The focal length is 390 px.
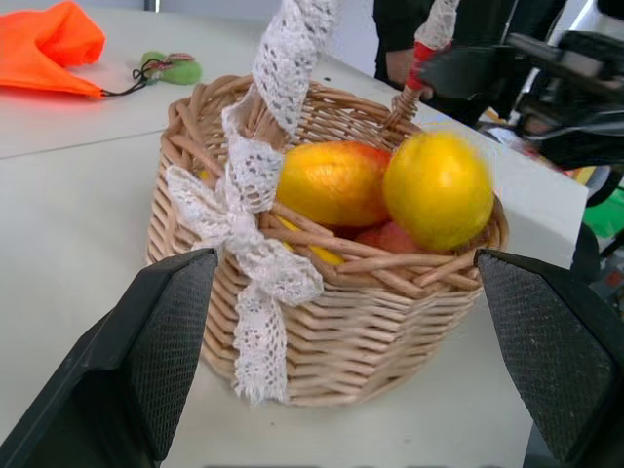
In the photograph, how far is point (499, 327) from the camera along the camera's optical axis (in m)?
0.09

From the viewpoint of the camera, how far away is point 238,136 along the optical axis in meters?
0.12

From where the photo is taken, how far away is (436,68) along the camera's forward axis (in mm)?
197

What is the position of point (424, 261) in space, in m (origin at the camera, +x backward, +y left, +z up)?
(-0.146, -0.043, -0.010)

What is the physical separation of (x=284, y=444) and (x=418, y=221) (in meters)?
0.12

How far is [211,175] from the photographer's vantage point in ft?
0.50

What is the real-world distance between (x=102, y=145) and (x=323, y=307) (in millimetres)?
269

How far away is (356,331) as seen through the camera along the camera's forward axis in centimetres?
15.9

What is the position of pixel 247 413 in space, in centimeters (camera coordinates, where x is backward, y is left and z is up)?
(-18.1, 3.1, -8.5)

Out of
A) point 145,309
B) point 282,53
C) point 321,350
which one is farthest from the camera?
point 321,350

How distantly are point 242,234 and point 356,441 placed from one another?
12.5 centimetres

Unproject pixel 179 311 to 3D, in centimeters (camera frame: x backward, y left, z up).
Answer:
(-7.7, 2.6, -1.5)

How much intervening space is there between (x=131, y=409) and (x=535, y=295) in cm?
7.7

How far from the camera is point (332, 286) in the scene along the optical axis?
0.14 meters

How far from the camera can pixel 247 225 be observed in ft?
0.42

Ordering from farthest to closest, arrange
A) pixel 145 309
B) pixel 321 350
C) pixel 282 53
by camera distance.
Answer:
pixel 321 350 > pixel 282 53 > pixel 145 309

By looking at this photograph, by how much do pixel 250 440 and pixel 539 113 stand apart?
0.737ft

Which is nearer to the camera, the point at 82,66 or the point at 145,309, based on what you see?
the point at 145,309

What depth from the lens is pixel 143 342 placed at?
62 mm

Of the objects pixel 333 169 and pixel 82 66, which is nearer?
pixel 333 169

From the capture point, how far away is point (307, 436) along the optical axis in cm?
18.2

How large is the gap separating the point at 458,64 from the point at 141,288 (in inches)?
7.66

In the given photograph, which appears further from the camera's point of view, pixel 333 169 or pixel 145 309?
pixel 333 169
